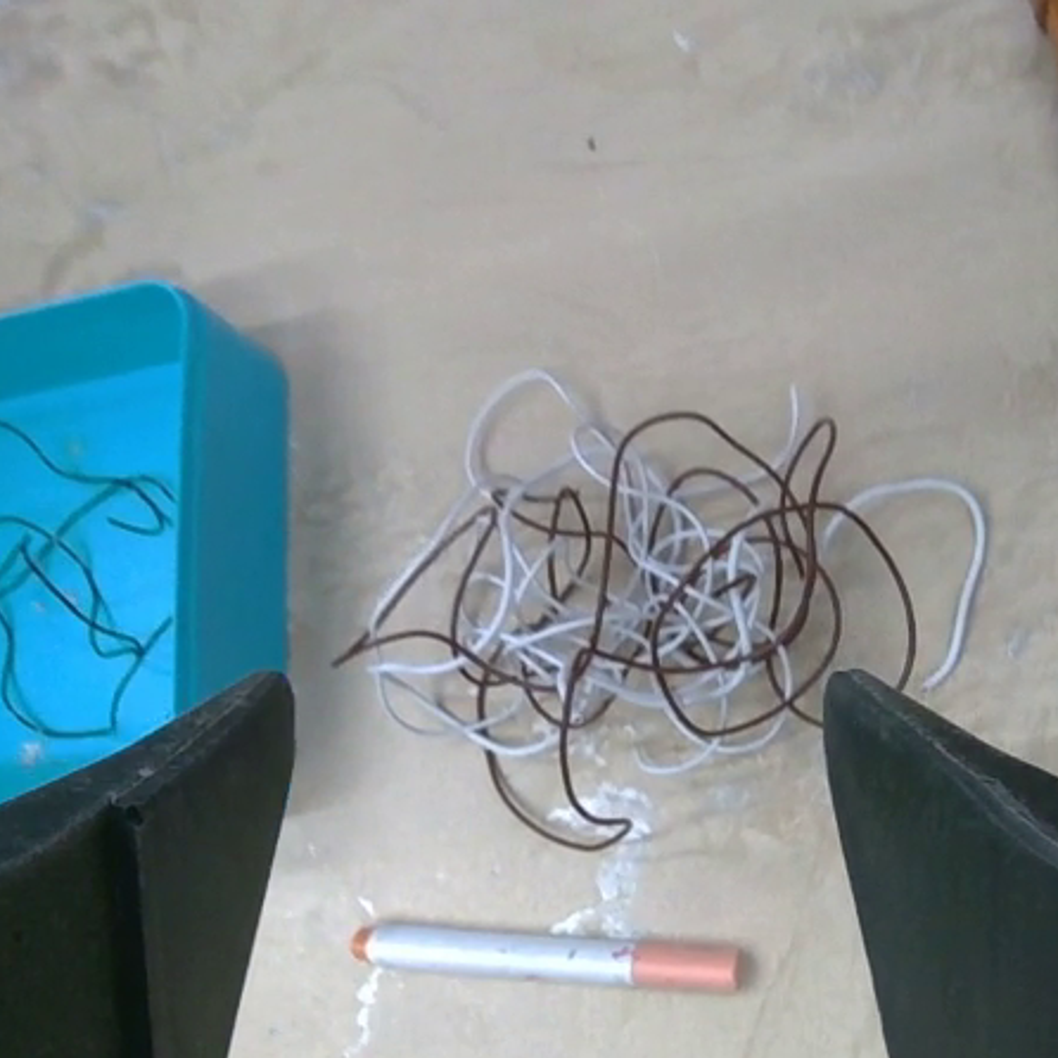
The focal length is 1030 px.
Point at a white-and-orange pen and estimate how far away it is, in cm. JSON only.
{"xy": [620, 961], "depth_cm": 30.6}
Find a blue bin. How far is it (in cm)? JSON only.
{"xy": [27, 539], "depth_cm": 41.2}
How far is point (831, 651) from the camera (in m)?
0.31
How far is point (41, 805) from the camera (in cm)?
9.4
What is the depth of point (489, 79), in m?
0.40
